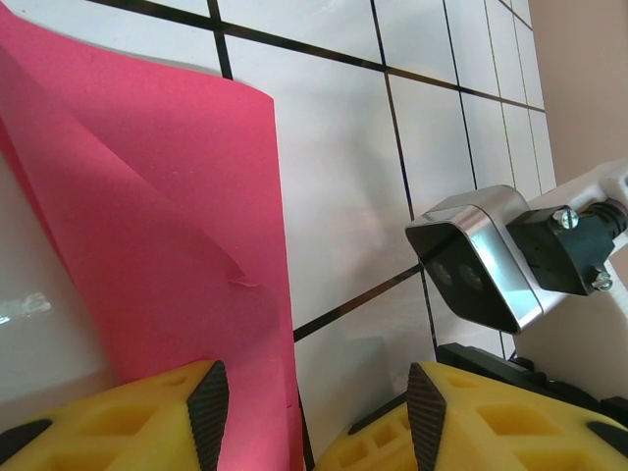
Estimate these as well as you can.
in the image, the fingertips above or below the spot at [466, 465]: above
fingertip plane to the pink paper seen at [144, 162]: 24 mm
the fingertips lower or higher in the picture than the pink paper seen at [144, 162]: lower
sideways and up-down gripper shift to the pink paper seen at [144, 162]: 42 mm to the left, then 47 mm up
